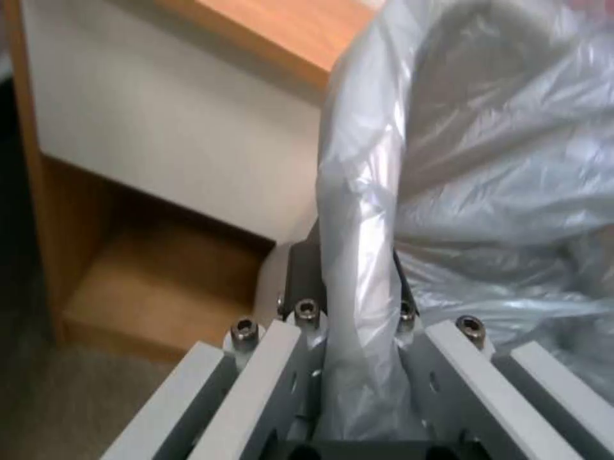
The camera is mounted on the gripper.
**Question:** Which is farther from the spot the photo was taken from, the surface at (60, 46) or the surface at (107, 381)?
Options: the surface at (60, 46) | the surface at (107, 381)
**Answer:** the surface at (107, 381)

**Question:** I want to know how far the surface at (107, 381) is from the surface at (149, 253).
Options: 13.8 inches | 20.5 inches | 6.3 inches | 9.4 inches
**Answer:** 6.3 inches

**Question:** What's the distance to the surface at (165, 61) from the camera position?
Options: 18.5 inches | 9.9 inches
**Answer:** 9.9 inches

